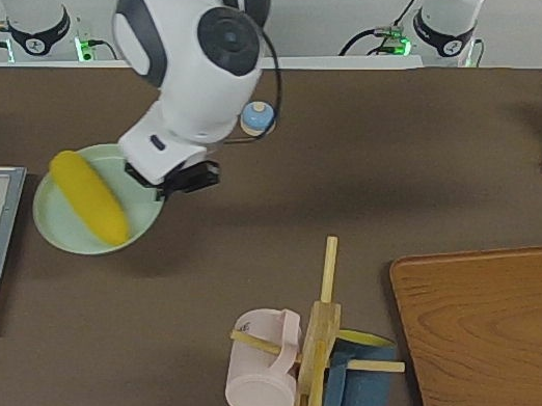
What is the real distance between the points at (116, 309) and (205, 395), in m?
0.18
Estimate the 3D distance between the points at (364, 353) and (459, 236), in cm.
41.9
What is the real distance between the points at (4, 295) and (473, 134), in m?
0.84
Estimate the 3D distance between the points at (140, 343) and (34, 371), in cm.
14.9
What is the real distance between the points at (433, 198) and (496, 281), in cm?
17.3
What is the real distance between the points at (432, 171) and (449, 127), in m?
0.11
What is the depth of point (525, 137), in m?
1.15
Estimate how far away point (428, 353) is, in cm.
90.5
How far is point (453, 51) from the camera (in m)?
1.31
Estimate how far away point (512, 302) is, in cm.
95.6
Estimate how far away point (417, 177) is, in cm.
109.9
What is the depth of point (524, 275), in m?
0.98
